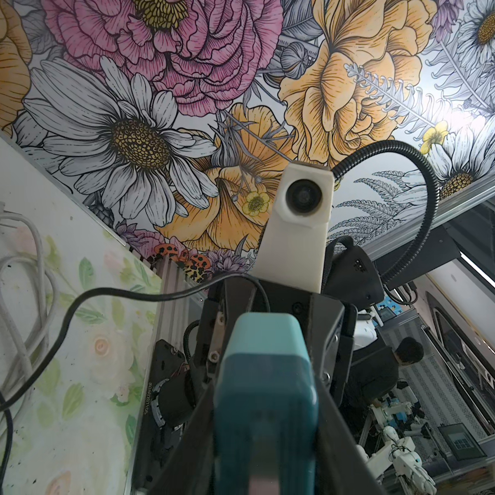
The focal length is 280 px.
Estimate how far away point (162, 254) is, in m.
0.663
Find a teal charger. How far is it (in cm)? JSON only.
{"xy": [265, 392], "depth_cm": 6.8}
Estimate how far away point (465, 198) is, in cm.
69.2
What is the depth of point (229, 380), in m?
0.070
